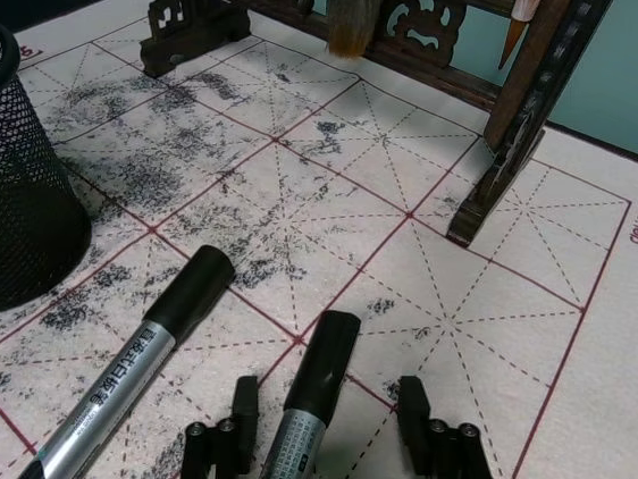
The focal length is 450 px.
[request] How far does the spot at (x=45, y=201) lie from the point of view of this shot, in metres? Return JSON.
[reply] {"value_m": 0.190}
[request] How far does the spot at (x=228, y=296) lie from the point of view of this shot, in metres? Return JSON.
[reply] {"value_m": 0.211}
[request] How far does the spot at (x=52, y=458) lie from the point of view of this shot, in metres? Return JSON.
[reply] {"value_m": 0.147}
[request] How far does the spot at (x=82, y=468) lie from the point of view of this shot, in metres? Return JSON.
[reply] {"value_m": 0.155}
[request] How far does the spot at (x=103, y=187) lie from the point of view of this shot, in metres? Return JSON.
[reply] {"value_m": 0.252}
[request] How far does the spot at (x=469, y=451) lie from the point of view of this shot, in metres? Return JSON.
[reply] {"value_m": 0.129}
